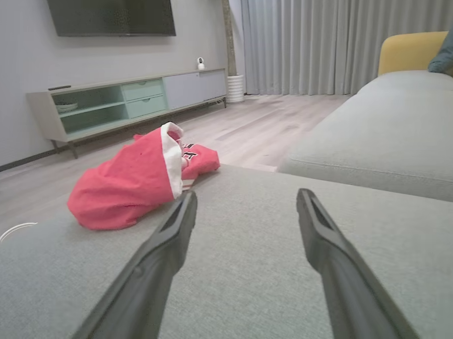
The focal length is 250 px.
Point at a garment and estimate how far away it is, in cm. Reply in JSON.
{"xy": [137, 183], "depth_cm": 34.4}
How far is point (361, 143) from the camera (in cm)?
61.4
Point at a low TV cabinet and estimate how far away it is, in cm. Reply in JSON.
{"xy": [122, 103], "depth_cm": 214.6}
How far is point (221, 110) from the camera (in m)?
3.208
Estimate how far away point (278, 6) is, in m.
3.494
